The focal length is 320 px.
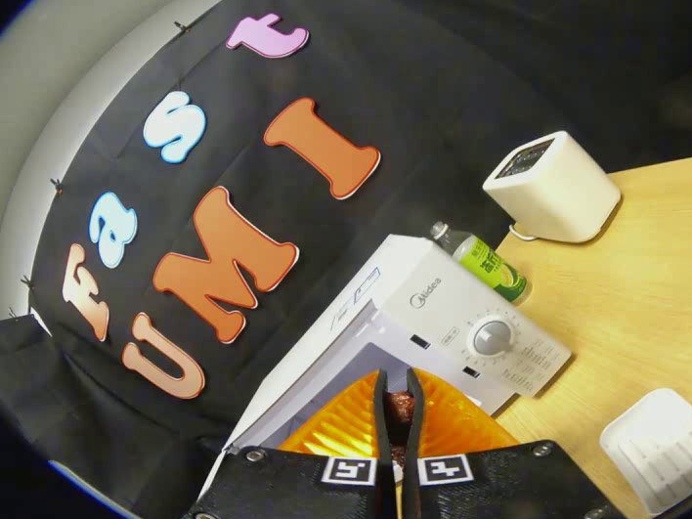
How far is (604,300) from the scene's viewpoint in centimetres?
28.4

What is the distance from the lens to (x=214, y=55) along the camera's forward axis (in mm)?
681

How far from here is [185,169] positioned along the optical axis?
71.7cm

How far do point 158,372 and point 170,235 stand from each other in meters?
0.46

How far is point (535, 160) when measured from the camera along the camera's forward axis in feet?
1.20

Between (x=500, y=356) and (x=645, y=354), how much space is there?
0.511ft

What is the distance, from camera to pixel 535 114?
63.7 centimetres

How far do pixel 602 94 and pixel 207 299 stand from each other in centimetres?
114.4

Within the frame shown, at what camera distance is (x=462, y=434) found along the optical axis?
0.08 m

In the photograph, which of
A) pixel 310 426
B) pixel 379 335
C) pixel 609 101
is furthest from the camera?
pixel 609 101

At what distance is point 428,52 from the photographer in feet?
2.09

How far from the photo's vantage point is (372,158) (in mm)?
692

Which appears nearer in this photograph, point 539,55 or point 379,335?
point 379,335

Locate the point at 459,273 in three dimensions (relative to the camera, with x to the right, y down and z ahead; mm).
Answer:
(97, 15, 255)

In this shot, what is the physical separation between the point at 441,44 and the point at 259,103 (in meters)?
0.53

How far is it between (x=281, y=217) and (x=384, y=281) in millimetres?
479

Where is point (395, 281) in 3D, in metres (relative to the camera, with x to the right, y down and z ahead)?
(0.042, 0.022, 0.264)

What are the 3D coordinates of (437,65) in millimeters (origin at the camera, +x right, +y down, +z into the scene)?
(221, -573, 642)

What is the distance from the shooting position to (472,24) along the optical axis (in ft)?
1.80

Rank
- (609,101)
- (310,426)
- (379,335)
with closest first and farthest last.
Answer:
1. (310,426)
2. (379,335)
3. (609,101)

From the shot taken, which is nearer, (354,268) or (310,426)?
(310,426)

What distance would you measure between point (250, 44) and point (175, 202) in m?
0.56

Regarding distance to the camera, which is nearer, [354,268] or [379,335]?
[379,335]
